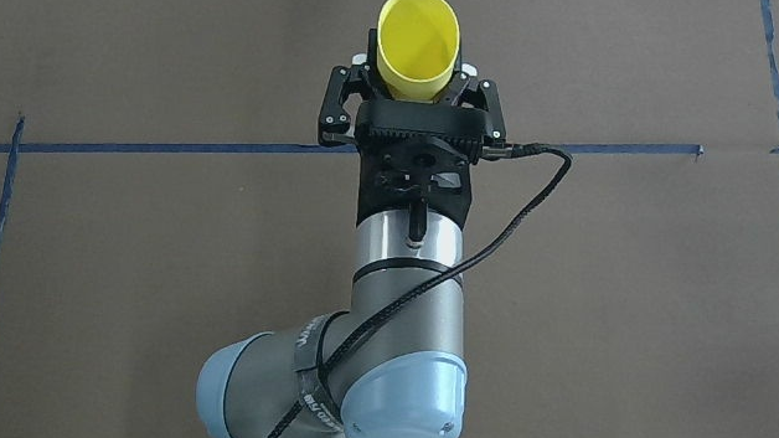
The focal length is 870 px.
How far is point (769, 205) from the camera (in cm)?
88.0
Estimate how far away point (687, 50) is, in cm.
94.1
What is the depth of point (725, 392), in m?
0.811
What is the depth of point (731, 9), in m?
0.965
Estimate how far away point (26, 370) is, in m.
0.813
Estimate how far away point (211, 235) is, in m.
0.864
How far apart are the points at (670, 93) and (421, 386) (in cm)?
54.6
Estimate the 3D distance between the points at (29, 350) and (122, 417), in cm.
11.6
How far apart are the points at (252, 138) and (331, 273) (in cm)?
17.0
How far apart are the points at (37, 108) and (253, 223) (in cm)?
26.8
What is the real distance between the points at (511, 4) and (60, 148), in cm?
50.5
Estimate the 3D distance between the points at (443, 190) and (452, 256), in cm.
5.0
